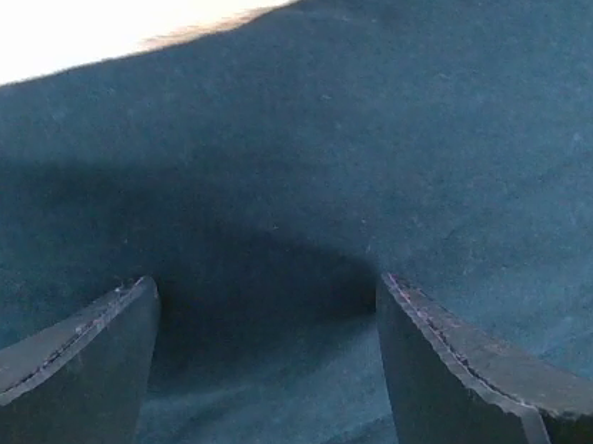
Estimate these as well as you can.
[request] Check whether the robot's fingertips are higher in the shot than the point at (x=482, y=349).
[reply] yep
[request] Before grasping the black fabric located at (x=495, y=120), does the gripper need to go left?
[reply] nope
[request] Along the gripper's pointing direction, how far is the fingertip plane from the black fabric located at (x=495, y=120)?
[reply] 33 millimeters
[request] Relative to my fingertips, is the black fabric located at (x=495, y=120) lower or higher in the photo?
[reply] higher
